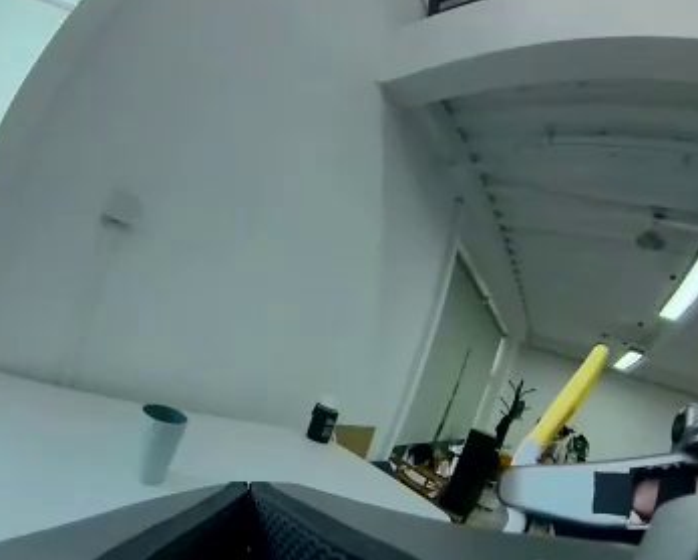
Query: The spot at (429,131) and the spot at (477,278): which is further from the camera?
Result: The spot at (477,278).
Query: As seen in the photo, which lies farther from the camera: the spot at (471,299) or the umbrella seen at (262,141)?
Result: Umbrella not found.
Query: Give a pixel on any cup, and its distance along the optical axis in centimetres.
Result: (163,444), 34 centimetres
